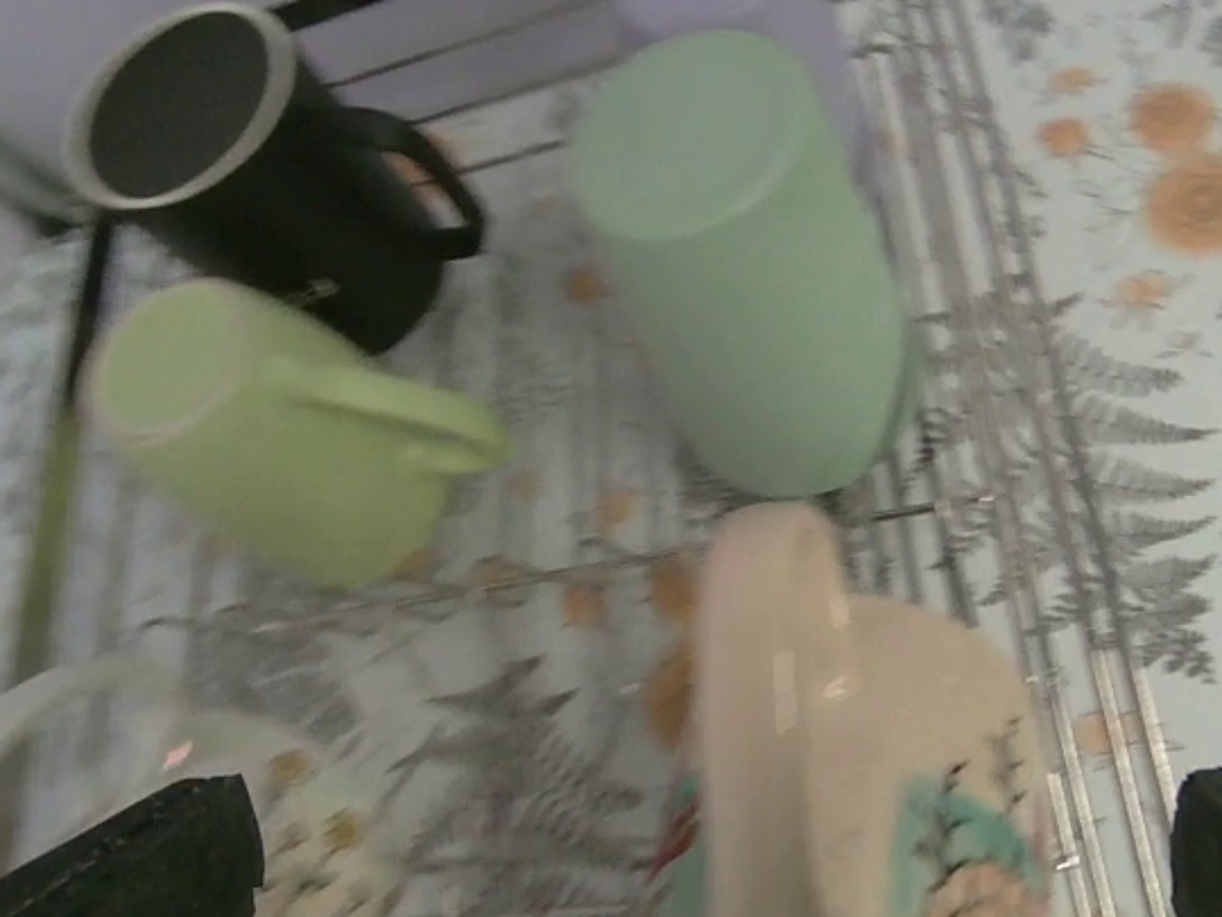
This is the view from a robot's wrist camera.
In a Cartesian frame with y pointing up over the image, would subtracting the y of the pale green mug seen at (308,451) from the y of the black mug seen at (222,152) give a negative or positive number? Positive
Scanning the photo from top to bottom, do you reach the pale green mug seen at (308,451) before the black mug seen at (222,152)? No
